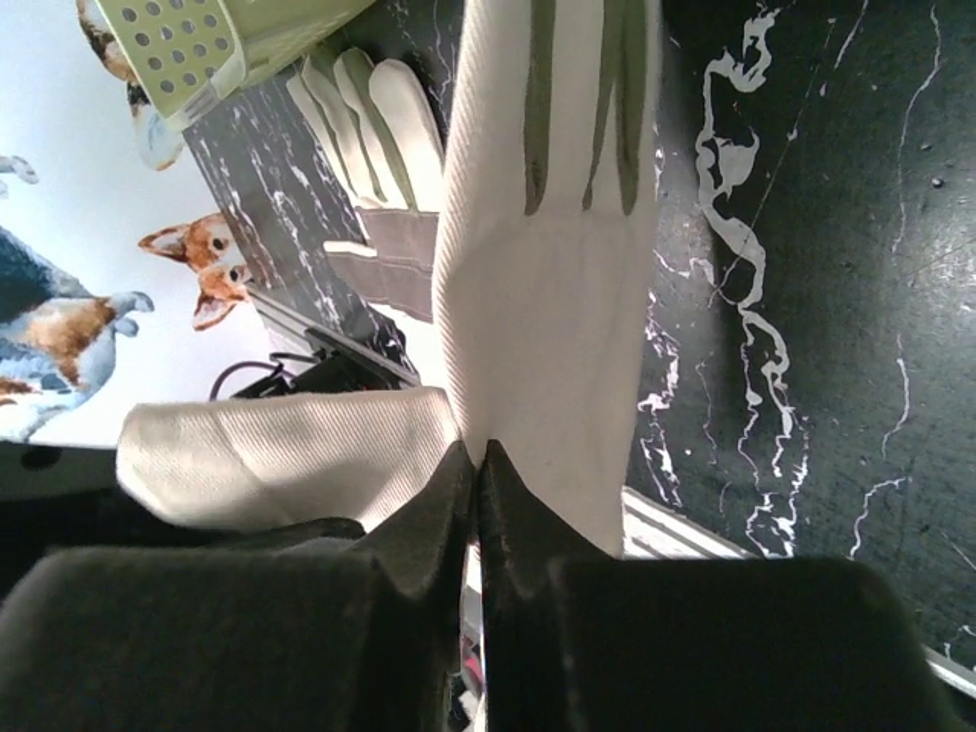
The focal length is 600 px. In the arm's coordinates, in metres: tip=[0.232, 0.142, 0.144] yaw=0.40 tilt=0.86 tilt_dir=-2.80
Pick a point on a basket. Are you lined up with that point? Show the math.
Basket: at (194, 52)
Going straight down, the gripper lands at: (529, 416)
Offset right in the picture ~ -0.400 m
Offset up in the picture ~ -0.027 m (measured parallel to the ground, though from here the point appears above the landing spot)
Picture right, in the arm's axes = (cos(yaw), sin(yaw)) = (cos(0.40), sin(0.40)) = (0.921, 0.389)
Picture up, in the arm's axes = (-sin(yaw), cos(yaw)) = (-0.389, 0.921)
Move = offset right * picture right + offset up * picture up = -0.400 * (0.921, 0.389) + (-0.027) * (-0.389, 0.921) = (-0.358, -0.180) m
New position = tip + move = (0.232, 0.142) + (-0.358, -0.180) = (-0.126, -0.038) m
Distance to move = sqrt((-0.358)**2 + (-0.180)**2) = 0.401 m
Lined up (within 0.02 m)? 0.401 >= 0.02, so no
